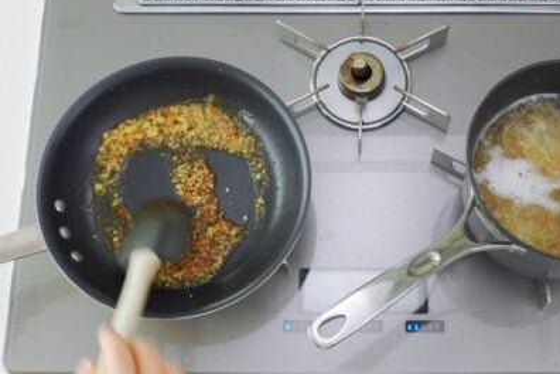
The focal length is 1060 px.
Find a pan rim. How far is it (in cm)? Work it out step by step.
Location: (146, 71)
Edges: (38, 182), (310, 173)
Size in pixels = √((310 - 38)² + (182 - 173)²) = 272 px
Physical size ≈ 26.7 cm
Depth = focal length · physical size / size in pixels = 1060 · 26.7 / 272 = 104.1 cm
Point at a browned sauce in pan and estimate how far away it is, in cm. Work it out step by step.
Location: (185, 180)
Edges: (171, 105), (193, 286)
Size in pixels = √((193 - 171)² + (286 - 105)²) = 182 px
Physical size ≈ 18.6 cm
Depth = focal length · physical size / size in pixels = 1060 · 18.6 / 182 = 108.3 cm
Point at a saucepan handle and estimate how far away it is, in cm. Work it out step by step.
Location: (399, 284)
Edges: (311, 337), (509, 244)
Size in pixels = √((509 - 311)² + (337 - 244)²) = 219 px
Physical size ≈ 20.0 cm
Depth = focal length · physical size / size in pixels = 1060 · 20.0 / 219 = 96.8 cm
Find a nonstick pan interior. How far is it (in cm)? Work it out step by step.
Location: (133, 101)
Edges: (37, 194), (308, 166)
Size in pixels = √((308 - 37)² + (194 - 166)²) = 272 px
Physical size ≈ 27.3 cm
Depth = focal length · physical size / size in pixels = 1060 · 27.3 / 272 = 106.4 cm
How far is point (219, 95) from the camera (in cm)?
109.3
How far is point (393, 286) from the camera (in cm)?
96.5
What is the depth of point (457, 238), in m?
0.98
